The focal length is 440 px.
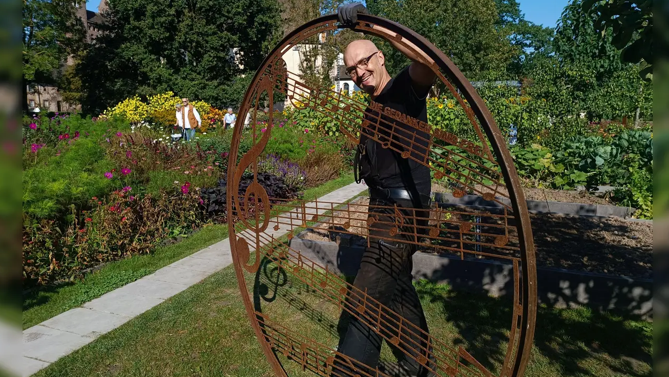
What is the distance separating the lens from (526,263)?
5.48 feet

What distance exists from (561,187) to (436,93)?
8476 millimetres

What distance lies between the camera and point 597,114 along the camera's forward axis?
15.6m

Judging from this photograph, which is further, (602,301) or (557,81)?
(557,81)

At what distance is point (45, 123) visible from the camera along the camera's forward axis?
775 centimetres

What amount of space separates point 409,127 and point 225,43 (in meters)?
26.9

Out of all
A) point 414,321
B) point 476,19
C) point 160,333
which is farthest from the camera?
point 476,19

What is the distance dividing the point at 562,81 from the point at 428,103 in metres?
4.25

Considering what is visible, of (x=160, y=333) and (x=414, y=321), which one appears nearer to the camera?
(x=414, y=321)

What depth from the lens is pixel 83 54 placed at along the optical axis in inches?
1076

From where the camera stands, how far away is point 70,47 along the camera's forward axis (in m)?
26.0

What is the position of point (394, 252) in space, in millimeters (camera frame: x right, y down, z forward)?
(377, 399, 2768)

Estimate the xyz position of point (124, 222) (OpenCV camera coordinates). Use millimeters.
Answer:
(-2733, 435, 5780)

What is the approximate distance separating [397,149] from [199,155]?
252 inches

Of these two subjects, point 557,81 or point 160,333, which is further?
point 557,81

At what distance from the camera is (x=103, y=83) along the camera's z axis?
91.1 feet

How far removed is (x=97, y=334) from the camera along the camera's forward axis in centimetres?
395

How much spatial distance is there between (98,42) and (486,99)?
85.9 ft

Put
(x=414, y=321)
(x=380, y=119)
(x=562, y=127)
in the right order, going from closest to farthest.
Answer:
(x=380, y=119) → (x=414, y=321) → (x=562, y=127)

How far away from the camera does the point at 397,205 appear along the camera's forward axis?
2.75 meters

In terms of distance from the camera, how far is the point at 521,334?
5.68ft

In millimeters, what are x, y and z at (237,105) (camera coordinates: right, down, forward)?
(-6044, -5161, 27405)

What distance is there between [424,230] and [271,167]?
6.23m
